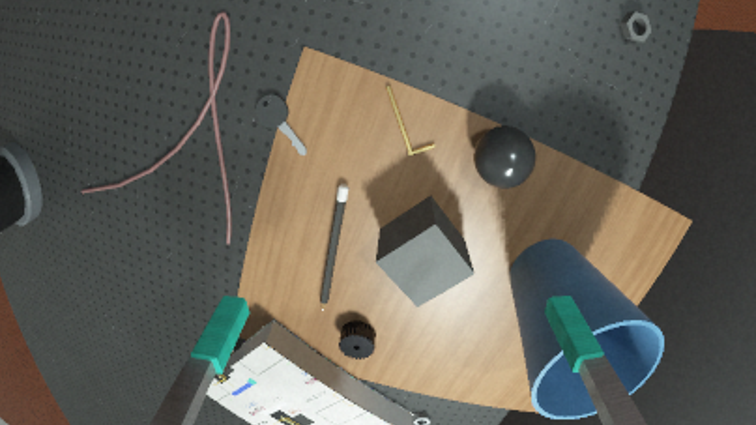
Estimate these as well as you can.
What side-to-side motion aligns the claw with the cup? Right 0.110 metres.
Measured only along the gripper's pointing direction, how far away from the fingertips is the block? 0.105 metres.
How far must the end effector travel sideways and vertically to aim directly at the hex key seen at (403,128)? Right 0.004 metres / up 0.023 metres.
